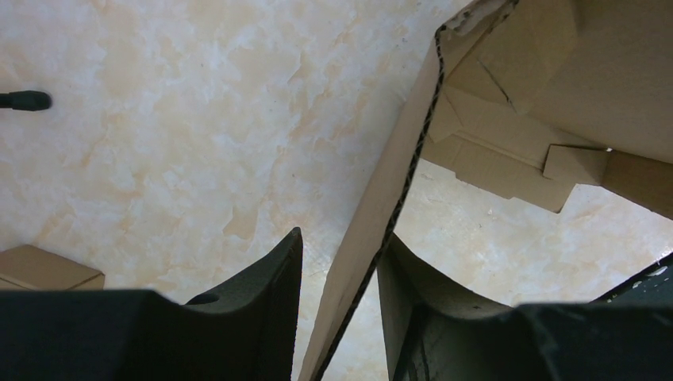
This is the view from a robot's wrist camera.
Prompt: Does the end effector have to travel left to line up with the box at (36, 270)?
Response: yes

Prompt: Along the approach vector, what's the offset from the TCP to the box at (36, 270)? Reply in plain English.
Response: Only counting the approach direction, the box at (36, 270) is forward of the fingertip plane by 0.070 m.

